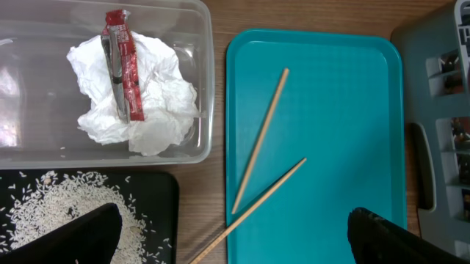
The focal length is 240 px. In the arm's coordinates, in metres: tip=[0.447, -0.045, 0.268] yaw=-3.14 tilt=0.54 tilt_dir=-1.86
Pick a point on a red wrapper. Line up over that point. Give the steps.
Red wrapper: at (116, 17)
Going straight down, the gripper lands at: (203, 164)
Error right in the picture ≈ -0.101 m
Error up in the picture ≈ 0.163 m
Picture right, in the arm's axes = (cos(yaw), sin(yaw)) = (cos(-3.14), sin(-3.14)) = (-1.000, -0.002)
Picture up, in the arm's axes = (-sin(yaw), cos(yaw)) = (0.002, -1.000)
Move = error right × picture right + error up × picture up = -0.101 × (-1.000, -0.002) + 0.163 × (0.002, -1.000) = (0.101, -0.163) m
New position = tip + move = (0.447, -0.045) + (0.101, -0.163) = (0.548, -0.208) m
Length of the move = √(0.101² + (-0.163)²) = 0.192 m
Lined up to begin with (within 0.02 m)? 0.192 ≥ 0.02, so no
